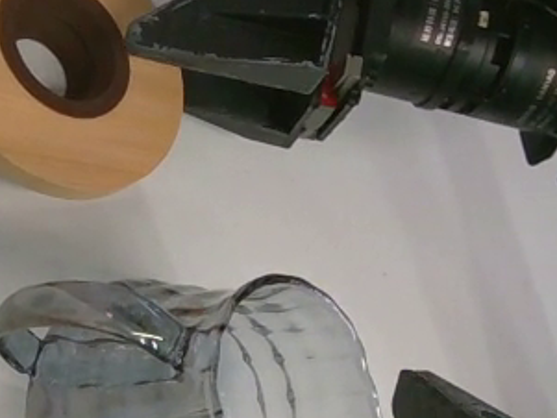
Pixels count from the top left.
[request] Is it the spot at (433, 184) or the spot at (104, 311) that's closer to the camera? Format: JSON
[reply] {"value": "spot at (104, 311)"}
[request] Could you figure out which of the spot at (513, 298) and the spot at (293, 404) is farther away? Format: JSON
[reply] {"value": "spot at (513, 298)"}
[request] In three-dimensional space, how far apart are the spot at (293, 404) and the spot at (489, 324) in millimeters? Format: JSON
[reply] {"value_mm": 299}
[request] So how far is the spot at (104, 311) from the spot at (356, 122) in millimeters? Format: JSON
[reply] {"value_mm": 292}
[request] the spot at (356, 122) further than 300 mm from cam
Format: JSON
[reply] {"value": true}
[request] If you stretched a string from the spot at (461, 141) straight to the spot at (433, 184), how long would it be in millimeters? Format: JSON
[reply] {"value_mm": 62}
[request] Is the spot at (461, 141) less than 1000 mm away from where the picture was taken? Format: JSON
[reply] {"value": true}
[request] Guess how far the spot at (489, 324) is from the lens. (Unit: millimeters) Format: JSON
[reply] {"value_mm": 547}
